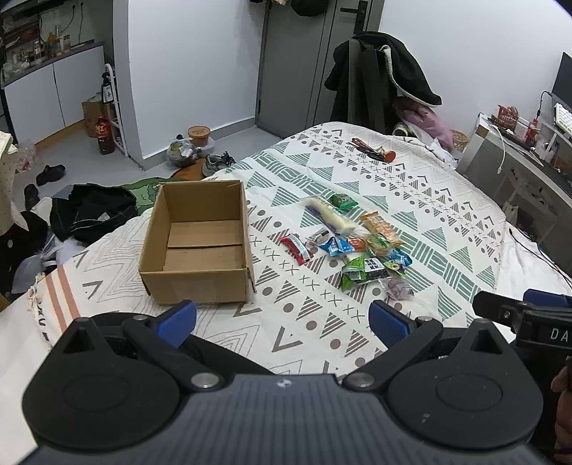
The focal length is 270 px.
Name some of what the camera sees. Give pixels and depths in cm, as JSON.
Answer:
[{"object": "dark coat", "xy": [411, 70], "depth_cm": 80.5}, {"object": "green-black bag", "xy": [362, 272], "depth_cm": 41.3}, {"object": "long white pack", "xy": [330, 215], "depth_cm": 54.3}, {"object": "empty open cardboard box", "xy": [200, 247], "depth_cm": 47.7}, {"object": "floor", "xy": [80, 170], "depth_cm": 134.7}, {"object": "purple pack", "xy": [397, 288], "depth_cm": 40.8}]

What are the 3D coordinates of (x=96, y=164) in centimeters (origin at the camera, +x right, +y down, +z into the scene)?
(-124.7, -49.0, 140.3)

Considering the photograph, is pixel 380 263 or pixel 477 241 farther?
pixel 477 241

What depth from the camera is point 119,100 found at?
1.168m

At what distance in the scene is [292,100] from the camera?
1.598m

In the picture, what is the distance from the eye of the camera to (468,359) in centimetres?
5.8

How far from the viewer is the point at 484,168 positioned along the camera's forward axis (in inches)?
38.28

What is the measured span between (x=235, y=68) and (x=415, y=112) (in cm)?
117.1

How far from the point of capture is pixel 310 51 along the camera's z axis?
4.284 feet

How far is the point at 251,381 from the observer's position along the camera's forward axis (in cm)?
5.9

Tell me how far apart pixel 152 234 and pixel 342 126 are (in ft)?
2.559

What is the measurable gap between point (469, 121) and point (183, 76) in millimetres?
1520

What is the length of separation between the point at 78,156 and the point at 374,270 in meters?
2.041

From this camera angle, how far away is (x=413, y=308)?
0.409 m

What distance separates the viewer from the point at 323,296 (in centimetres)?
42.8

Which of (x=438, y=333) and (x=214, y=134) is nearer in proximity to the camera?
(x=438, y=333)

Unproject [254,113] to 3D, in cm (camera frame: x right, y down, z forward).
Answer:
(-21.8, -93.6, 185.2)

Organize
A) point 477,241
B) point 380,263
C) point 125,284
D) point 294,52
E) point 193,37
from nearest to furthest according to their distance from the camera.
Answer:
point 125,284 < point 380,263 < point 477,241 < point 193,37 < point 294,52
